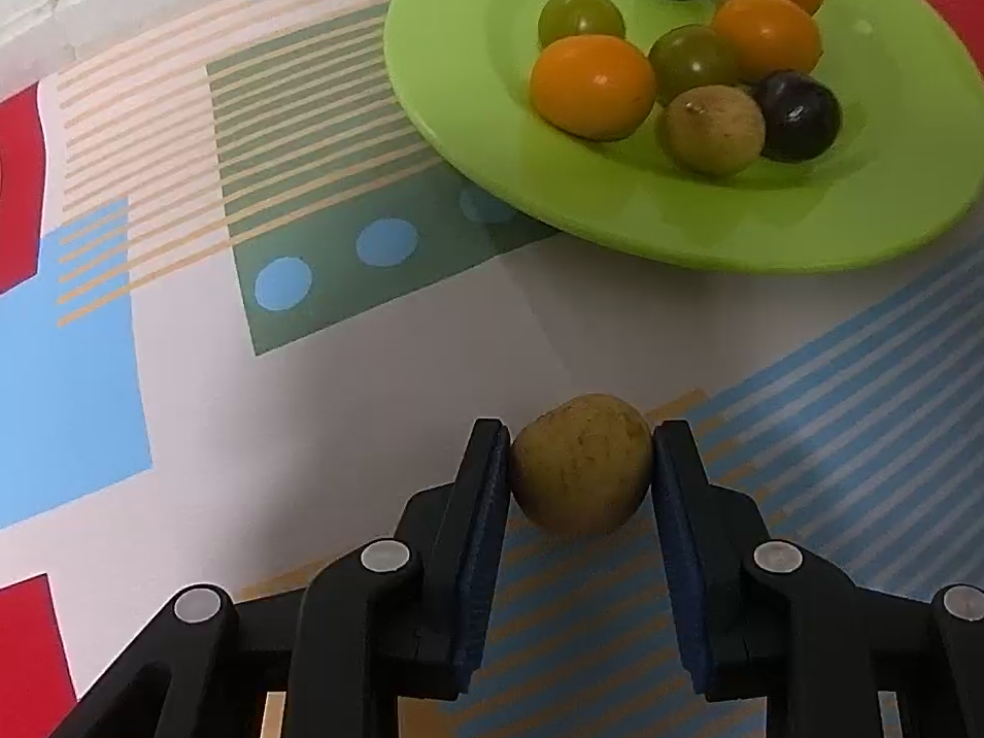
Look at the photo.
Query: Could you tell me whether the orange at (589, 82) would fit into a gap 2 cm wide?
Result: No
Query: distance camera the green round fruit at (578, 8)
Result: 18.9 cm
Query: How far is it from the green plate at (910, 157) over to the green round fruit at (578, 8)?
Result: 11.7 cm
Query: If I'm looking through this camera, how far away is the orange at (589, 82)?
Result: 16.7 cm
